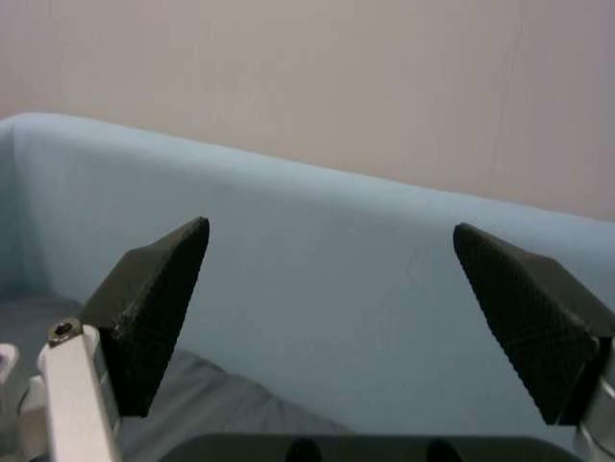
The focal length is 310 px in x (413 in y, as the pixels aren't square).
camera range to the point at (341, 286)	0.620 m
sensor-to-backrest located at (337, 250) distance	0.611 m
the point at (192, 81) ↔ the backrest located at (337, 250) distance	0.485 m
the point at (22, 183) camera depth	0.840 m
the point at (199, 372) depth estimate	0.659 m
